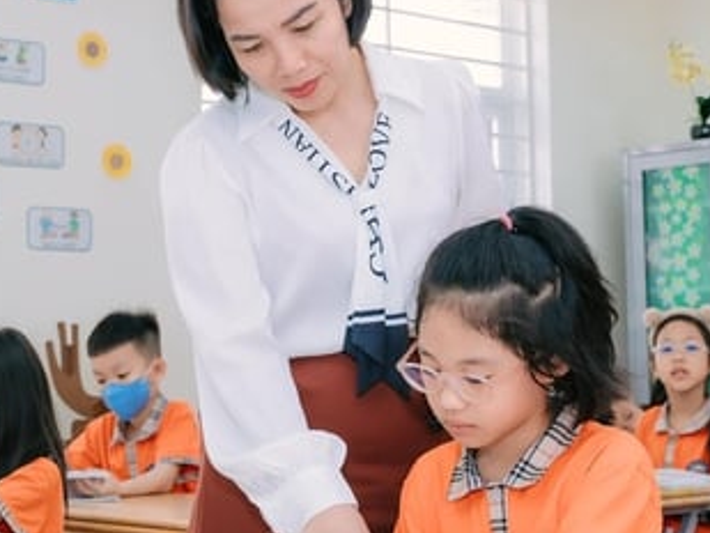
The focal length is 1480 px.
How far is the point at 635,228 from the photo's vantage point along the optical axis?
21.1 ft

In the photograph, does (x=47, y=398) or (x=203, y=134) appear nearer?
(x=203, y=134)

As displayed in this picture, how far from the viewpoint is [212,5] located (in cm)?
143

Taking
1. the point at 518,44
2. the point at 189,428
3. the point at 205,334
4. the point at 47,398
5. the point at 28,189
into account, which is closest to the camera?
the point at 205,334

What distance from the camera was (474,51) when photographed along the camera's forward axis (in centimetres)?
629

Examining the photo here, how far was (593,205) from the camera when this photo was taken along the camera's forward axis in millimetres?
6544

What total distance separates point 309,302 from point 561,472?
0.97ft

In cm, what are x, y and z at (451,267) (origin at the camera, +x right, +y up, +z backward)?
(9, 0, -143)

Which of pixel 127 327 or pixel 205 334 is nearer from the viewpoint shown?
pixel 205 334

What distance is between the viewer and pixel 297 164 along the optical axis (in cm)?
149

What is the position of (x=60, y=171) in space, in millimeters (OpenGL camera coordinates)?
(-976, 316, -4870)

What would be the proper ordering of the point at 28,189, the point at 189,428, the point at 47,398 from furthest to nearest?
the point at 28,189 > the point at 189,428 > the point at 47,398

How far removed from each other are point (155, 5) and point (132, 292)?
1.02 m

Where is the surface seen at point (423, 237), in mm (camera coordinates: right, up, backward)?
(71, 30, -1523)

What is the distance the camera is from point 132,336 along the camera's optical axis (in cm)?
425

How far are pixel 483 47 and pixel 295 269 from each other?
5.01 metres

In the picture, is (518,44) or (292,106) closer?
(292,106)

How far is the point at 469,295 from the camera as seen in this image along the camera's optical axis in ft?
4.63

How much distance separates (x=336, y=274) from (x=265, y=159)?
138 millimetres

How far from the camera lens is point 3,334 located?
3264mm

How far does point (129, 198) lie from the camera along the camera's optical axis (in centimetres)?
503

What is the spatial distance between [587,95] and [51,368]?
2943 millimetres

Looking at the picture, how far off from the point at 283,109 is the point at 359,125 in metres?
0.09
